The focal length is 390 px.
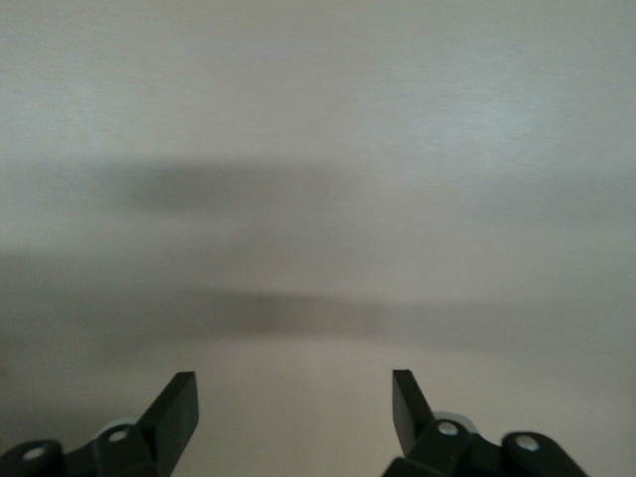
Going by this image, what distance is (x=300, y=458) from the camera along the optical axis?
0.280 m

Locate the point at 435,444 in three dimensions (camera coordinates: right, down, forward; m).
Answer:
(0.031, 0.054, 0.101)

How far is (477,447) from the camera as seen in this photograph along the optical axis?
0.343 ft

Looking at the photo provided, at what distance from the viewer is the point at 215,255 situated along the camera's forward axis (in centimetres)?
24.9

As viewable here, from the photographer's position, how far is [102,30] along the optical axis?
222 mm

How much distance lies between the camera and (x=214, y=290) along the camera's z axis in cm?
25.4

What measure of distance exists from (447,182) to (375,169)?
4.5 cm

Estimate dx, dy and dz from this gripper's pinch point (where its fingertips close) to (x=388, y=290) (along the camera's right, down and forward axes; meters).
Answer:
(0.055, -0.027, 0.087)

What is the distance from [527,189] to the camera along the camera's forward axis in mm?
236

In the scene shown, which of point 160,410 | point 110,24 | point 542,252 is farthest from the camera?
point 542,252

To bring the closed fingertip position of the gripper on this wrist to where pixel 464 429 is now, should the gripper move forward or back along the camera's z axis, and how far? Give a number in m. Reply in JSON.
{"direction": "back", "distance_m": 0.057}

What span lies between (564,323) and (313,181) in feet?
0.628

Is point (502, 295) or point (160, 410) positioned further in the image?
point (502, 295)

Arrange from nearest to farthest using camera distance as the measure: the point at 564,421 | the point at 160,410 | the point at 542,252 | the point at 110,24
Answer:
the point at 160,410, the point at 110,24, the point at 542,252, the point at 564,421

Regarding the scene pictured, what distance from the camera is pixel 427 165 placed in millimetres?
234

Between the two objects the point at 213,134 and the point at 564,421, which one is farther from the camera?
the point at 564,421

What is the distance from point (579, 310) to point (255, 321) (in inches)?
8.46

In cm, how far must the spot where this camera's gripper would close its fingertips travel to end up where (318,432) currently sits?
13.6

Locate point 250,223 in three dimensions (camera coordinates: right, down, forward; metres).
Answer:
(-0.044, -0.011, 0.244)

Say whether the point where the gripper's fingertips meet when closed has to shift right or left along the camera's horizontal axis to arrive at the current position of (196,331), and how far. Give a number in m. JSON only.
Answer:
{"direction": "left", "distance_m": 0.073}

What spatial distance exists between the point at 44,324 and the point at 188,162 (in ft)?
0.502

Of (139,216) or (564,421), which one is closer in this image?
(139,216)

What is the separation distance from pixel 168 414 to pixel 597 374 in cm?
27.9

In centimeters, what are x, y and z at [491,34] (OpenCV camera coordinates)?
(9.8, -11.8, 21.8)

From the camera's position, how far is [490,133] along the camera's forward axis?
230 mm

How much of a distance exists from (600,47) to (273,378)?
0.287m

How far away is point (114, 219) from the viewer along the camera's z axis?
24.5cm
